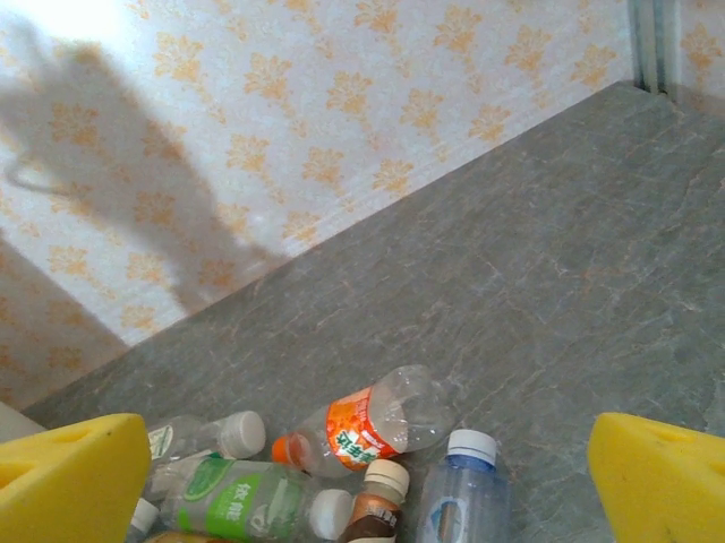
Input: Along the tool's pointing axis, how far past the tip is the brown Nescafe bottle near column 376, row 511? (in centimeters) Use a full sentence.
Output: To be level with the brown Nescafe bottle near column 376, row 511, the gripper must still advance 12.8 cm.
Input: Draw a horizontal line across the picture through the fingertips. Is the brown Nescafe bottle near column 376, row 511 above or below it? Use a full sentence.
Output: The brown Nescafe bottle near column 376, row 511 appears below the fingertips in the picture.
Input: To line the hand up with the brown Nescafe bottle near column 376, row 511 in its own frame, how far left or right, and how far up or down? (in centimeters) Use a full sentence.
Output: To line the gripper up with the brown Nescafe bottle near column 376, row 511 in its own frame, it should move 0.6 cm to the right and 20.8 cm down.
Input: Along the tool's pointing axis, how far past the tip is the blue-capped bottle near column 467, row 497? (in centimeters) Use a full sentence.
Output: To be level with the blue-capped bottle near column 467, row 497, the gripper must still advance 11.7 cm.
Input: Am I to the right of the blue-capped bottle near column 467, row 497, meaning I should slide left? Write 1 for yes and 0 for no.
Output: 0
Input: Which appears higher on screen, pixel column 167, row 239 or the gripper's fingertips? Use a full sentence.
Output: Pixel column 167, row 239 is higher in the frame.
